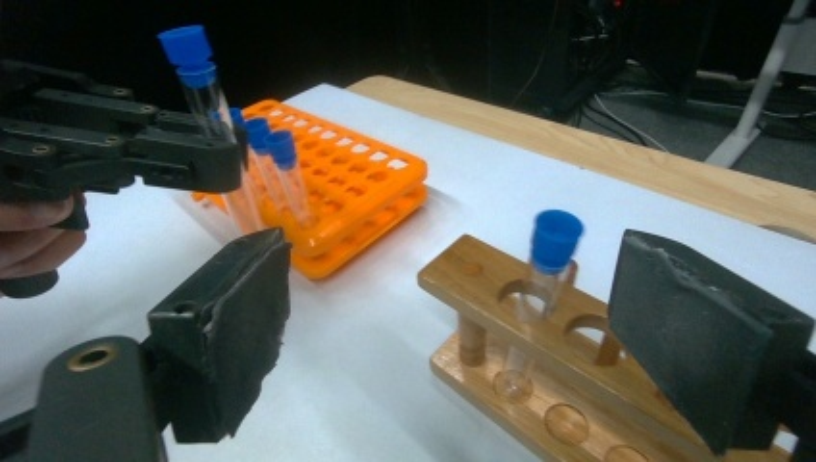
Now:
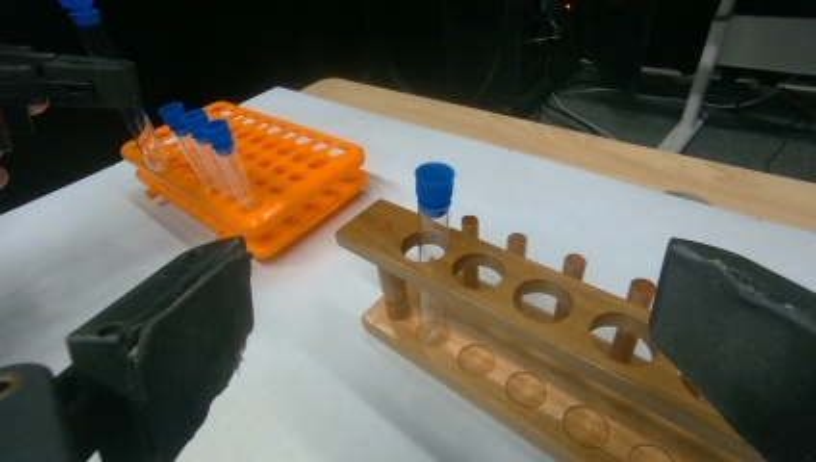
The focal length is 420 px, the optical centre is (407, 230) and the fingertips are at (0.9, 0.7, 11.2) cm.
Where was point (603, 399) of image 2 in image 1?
out of view
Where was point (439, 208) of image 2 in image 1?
[557, 266]
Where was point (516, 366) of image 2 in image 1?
[614, 437]
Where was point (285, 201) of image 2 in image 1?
[345, 218]
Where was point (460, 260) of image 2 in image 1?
[571, 322]
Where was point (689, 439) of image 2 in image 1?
out of view
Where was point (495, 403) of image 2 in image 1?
out of view
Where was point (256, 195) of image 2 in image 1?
[314, 209]
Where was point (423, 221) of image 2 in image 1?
[533, 276]
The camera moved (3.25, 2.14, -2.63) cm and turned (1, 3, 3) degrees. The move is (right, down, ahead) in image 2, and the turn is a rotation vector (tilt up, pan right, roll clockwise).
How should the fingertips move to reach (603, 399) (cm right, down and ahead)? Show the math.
In image 1: out of view, so can't triangulate
Depth by eye ≈ 20.1 cm
Right of the camera ≈ 9.5 cm
Down from the camera ≈ 8.2 cm
Offset = (right, down, depth) − fingertips = (9.5, 8.2, 20.1) − (0.9, 0.7, 11.2) = (8.6, 7.5, 8.9) cm
Between the fingers? no
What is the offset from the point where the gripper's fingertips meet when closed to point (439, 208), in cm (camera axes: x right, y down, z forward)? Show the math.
In image 1: (557, 266)
Lens distortion: small
With the camera's turn undone = (557, 266) rotated by (-1, -3, -3) degrees = (535, 265)
Shift in x = 535 − 439 = 96 px
Pixels from centre = 535 − 407 = 128 px
Depth = (focal length × move right − pixels from centre × move ahead) / shift = (420 × 3.25 − 128 × (-2.63)) / 96 = (1365 − (-336.64)) / 96 = 1701.64 / 96 = 17.7 cm
Right of the camera = (x − centre x) × depth / focal length = (439 − 407) × 17.7 / 420 = 1.3 cm
Down from the camera = (y − centre y) × depth / focal length = (208 − 230) × 17.7 / 420 = -0.9 cm
Offset = (right, down, depth) − fingertips = (1.3, -0.9, 17.7) − (0.9, 0.7, 11.2) = (0.4, -1.6, 6.5) cm
Between the fingers? no
